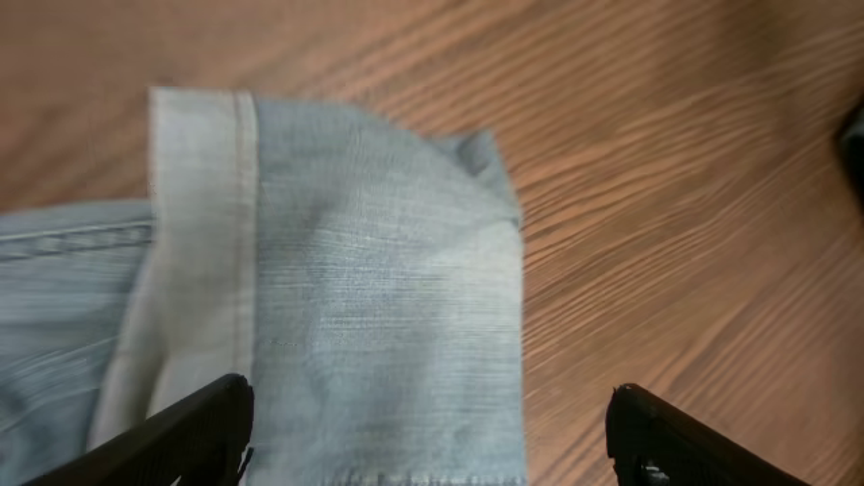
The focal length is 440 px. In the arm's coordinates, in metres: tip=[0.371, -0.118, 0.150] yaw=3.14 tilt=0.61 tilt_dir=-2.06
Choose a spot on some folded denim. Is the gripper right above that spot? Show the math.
Folded denim: pixel (380, 297)
Going straight down, the gripper lands at: (356, 337)
Error right in the picture: about 0.011 m
Error up in the picture: about 0.018 m
Picture right, in the arm's axes = (cos(yaw), sin(yaw)) = (cos(3.14), sin(3.14)) = (-1.000, 0.002)
Picture up, in the arm's axes = (-sin(yaw), cos(yaw)) = (-0.002, -1.000)
Move = error right * picture right + error up * picture up = 0.011 * (-1.000, 0.002) + 0.018 * (-0.002, -1.000) = (-0.011, -0.018) m
Target = tip + move = (0.371, -0.118) + (-0.011, -0.018) = (0.360, -0.136) m
Length of the move = sqrt((-0.011)^2 + (-0.018)^2) = 0.021 m
Lined up (within 0.02 m)? 0.021 >= 0.02, so no
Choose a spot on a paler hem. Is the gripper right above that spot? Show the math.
Paler hem: pixel (204, 218)
Going straight down, the gripper lands at: (356, 337)
Error right in the picture: about -0.060 m
Error up in the picture: about 0.049 m
Picture right, in the arm's axes = (cos(yaw), sin(yaw)) = (cos(3.14), sin(3.14)) = (-1.000, 0.002)
Picture up, in the arm's axes = (-sin(yaw), cos(yaw)) = (-0.002, -1.000)
Move = error right * picture right + error up * picture up = -0.060 * (-1.000, 0.002) + 0.049 * (-0.002, -1.000) = (0.060, -0.049) m
Target = tip + move = (0.371, -0.118) + (0.060, -0.049) = (0.431, -0.167) m
Length of the move = sqrt(0.060^2 + (-0.049)^2) = 0.077 m
Lined up (within 0.02 m)? 0.077 >= 0.02, so no
